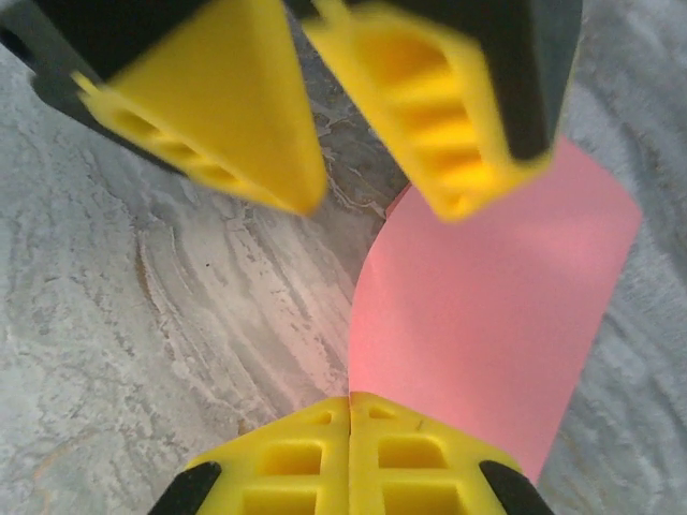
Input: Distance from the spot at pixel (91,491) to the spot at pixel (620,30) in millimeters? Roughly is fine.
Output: It's about 354mm.
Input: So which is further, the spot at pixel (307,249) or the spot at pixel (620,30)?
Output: The farther one is the spot at pixel (620,30).
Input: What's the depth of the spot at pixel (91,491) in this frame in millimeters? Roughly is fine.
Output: About 109mm from the camera.
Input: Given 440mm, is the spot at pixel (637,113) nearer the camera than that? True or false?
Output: True
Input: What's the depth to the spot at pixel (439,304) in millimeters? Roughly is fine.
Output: Somewhere near 155mm.
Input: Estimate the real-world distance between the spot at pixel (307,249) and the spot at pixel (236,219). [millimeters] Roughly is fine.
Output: Somewhere around 27mm.
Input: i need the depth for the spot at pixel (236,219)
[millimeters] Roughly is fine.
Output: 147mm from the camera.
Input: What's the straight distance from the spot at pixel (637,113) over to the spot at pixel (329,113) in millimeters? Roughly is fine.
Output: Somewhere around 186mm.
